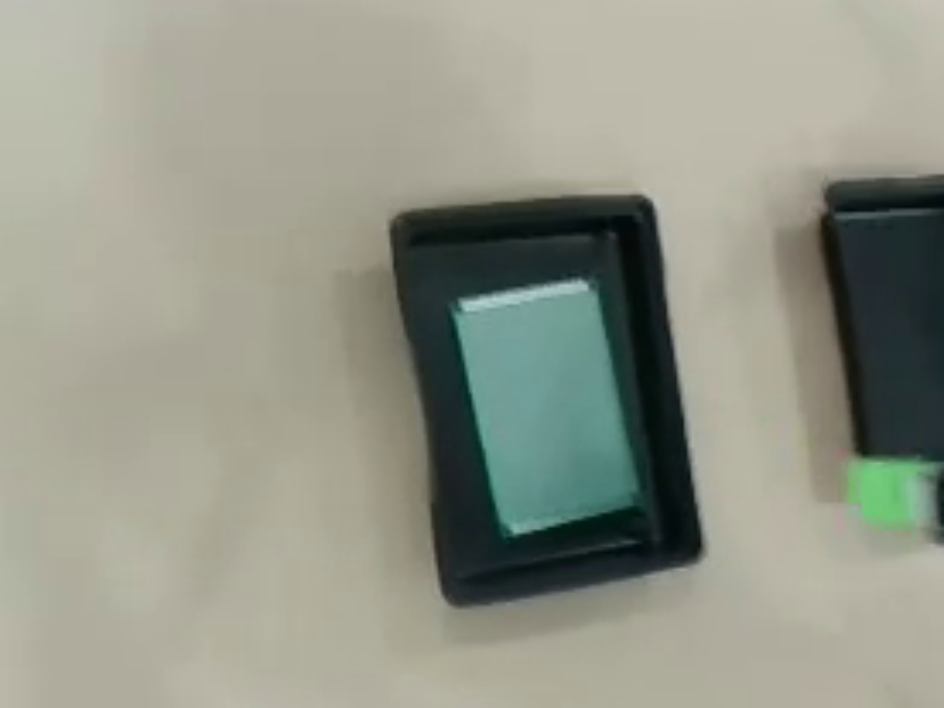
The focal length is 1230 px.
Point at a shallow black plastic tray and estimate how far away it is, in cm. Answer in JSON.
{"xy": [490, 244], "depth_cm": 61.7}
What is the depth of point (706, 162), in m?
0.662
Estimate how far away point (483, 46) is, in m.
0.621
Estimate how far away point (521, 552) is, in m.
0.618
